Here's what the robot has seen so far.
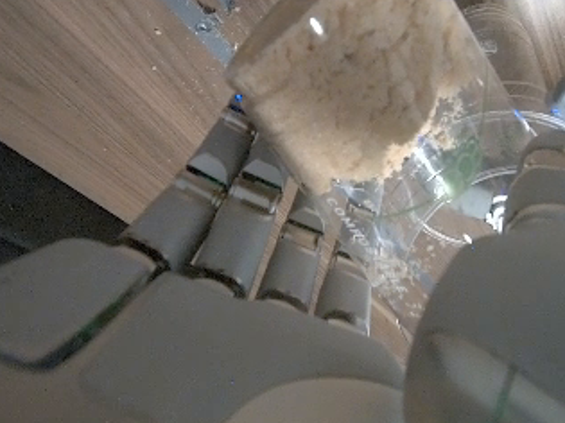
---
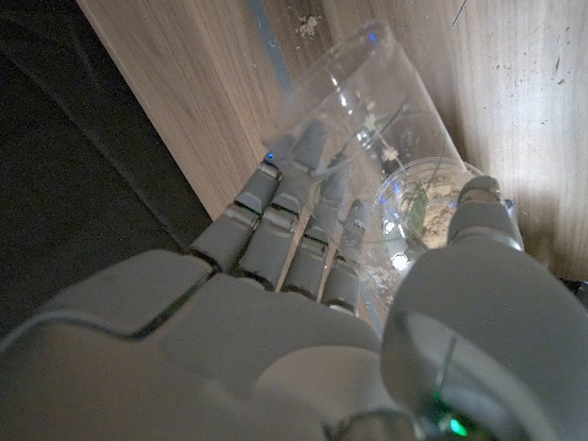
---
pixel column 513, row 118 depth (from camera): 25 centimetres
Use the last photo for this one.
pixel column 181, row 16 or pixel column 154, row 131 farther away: Pixel column 154, row 131
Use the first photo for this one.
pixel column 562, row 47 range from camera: 31 centimetres
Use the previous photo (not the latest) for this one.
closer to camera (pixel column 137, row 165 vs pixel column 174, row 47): Pixel column 174, row 47
